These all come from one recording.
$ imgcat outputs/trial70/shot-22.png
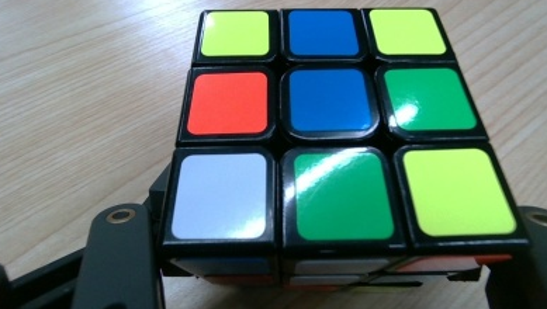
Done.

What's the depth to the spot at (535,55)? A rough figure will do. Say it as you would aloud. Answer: Fourteen centimetres.
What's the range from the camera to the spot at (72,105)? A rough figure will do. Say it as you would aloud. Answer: Thirteen centimetres.
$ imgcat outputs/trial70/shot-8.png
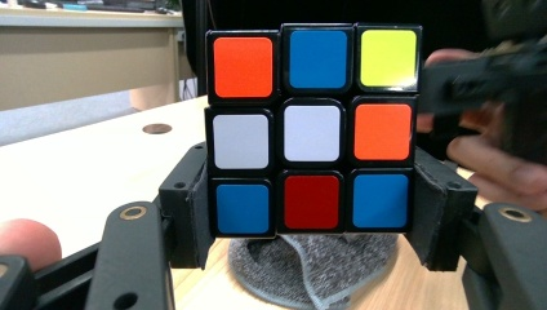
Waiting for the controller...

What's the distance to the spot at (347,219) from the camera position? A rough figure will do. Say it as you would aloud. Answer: Nine centimetres.
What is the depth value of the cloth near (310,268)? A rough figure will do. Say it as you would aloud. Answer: Twenty-one centimetres.
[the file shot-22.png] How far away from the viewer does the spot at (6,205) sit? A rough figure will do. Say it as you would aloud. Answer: Eleven centimetres.
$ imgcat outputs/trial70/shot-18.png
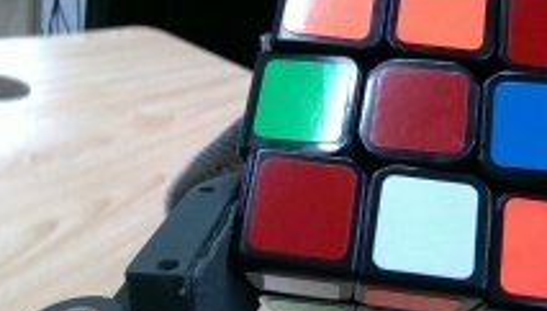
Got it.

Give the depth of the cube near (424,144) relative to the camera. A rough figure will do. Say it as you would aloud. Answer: Nine centimetres.
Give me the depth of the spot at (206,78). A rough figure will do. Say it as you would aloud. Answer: Fifty-eight centimetres.
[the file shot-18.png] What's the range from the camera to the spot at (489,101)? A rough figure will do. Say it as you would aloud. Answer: Nine centimetres.
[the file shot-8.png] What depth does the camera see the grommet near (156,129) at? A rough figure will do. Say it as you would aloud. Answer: Forty-eight centimetres.
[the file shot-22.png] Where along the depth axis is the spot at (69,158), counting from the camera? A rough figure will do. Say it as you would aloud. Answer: Twelve centimetres.
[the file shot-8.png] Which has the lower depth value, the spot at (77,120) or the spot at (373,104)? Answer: The spot at (373,104).
